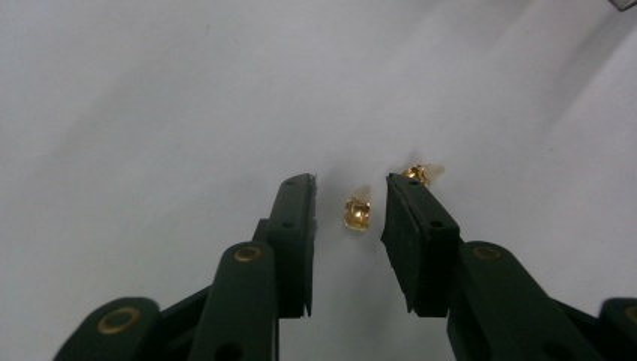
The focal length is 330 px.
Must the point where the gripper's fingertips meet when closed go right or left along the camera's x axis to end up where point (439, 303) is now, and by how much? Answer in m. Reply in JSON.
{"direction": "right", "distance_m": 0.019}

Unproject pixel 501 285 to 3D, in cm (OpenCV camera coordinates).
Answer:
(3.4, 1.9, 6.0)

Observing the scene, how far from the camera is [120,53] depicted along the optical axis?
126 millimetres

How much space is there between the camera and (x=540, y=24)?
0.132 meters

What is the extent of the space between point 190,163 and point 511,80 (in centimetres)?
13.2

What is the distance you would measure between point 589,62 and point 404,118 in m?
0.081

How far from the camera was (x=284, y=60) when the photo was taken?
128mm

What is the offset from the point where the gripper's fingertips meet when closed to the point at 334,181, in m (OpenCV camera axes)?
(-0.004, -0.007, 0.014)

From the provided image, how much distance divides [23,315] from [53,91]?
85 millimetres

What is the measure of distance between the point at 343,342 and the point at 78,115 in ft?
0.441

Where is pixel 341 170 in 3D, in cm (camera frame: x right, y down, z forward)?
(0.9, -0.4, 12.7)

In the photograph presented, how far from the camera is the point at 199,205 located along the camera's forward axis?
0.410 ft

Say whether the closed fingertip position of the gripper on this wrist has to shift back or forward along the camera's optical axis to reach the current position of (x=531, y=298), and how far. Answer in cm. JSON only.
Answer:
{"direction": "back", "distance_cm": 5.6}

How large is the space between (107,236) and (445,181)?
13.2cm

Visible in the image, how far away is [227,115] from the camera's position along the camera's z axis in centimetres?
12.7

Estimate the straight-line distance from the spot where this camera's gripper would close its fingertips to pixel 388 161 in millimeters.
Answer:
27

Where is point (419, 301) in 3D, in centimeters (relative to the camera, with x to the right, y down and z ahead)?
(2.4, 2.8, 7.6)

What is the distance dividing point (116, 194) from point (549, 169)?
0.560 feet

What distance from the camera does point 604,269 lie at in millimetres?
130

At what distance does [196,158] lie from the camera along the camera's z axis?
126 millimetres

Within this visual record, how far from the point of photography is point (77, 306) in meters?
0.122

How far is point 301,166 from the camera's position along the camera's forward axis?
0.127m
